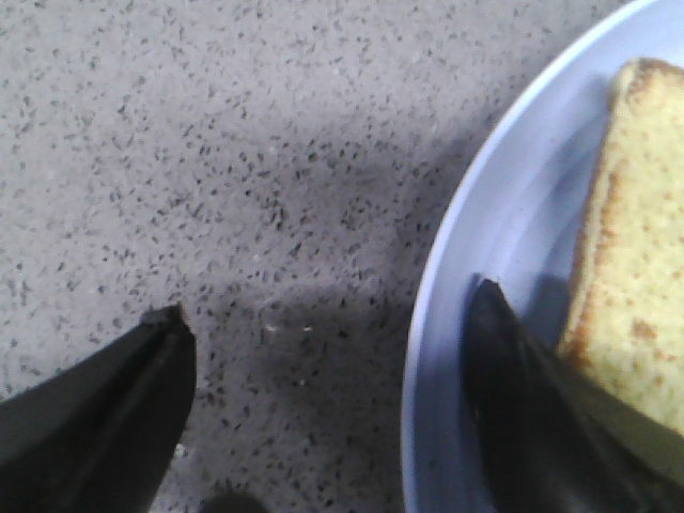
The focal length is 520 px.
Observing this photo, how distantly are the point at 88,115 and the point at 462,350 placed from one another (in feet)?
0.404

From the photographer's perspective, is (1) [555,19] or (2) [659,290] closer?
(2) [659,290]

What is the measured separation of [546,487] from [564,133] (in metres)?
0.084

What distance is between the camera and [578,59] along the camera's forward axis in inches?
4.74

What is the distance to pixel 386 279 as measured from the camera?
145 mm

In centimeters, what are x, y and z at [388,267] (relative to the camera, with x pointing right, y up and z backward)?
(1.3, -1.0, -14.6)

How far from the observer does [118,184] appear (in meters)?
0.151

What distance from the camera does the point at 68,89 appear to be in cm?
15.5

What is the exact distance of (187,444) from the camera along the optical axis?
0.139 m

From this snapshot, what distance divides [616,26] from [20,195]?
0.161m

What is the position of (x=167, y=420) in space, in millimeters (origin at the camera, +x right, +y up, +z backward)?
(-32, -34, -97)

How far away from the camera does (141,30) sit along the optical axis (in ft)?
0.517

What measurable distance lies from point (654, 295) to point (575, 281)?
1.4 centimetres

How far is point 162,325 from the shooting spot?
3.83 inches

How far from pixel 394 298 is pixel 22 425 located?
0.095 m

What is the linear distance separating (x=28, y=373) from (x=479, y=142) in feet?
0.459

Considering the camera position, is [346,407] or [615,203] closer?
[615,203]

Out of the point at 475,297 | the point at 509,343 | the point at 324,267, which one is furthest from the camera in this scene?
the point at 324,267

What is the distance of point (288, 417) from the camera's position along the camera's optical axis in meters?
0.140

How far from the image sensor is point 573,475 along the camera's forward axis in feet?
0.248

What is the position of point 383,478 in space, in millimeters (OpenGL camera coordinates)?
(10, -64, -137)

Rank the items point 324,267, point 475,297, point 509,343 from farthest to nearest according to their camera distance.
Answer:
point 324,267
point 475,297
point 509,343

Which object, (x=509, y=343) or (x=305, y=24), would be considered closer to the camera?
(x=509, y=343)
